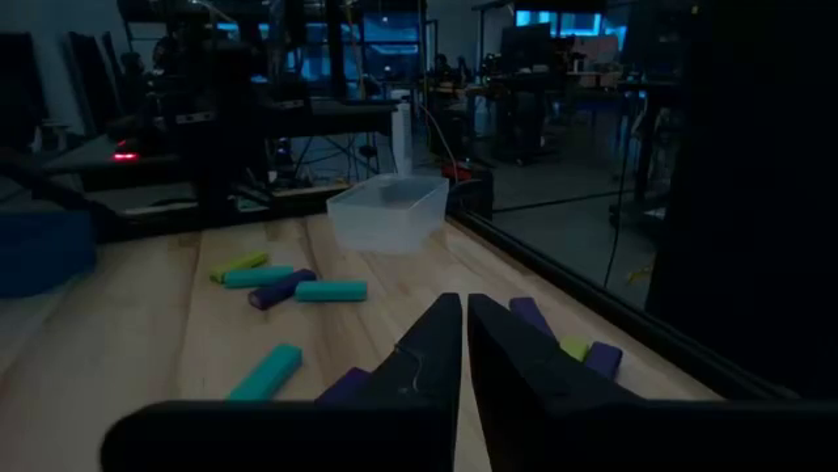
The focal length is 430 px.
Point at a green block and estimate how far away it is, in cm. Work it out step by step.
Location: (257, 388)
Edges: (256, 366), (279, 389)
Span in pixels = √((279 - 256)² + (389 - 366)²) = 33 px
Physical span ≈ 2.6 cm
Distance from the camera = focal length · physical span / span in pixels = 430 · 2.6 / 33 = 33.9 cm
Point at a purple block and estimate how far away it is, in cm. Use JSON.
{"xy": [604, 358], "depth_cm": 33.9}
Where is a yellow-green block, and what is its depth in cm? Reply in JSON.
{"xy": [254, 260], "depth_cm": 55.5}
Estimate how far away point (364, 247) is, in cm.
59.4
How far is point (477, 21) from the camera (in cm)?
499.0
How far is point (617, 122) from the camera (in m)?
4.851
